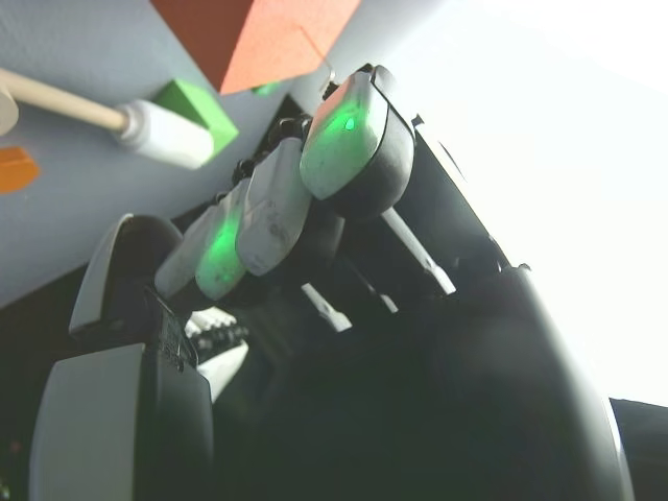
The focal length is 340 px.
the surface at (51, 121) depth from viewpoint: 290 millimeters
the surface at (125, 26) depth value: 261 millimeters
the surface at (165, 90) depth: 359 millimeters
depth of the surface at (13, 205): 347 millimeters
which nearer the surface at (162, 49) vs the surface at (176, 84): the surface at (162, 49)
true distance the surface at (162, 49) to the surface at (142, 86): 45 millimeters
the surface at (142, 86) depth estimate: 331 millimeters
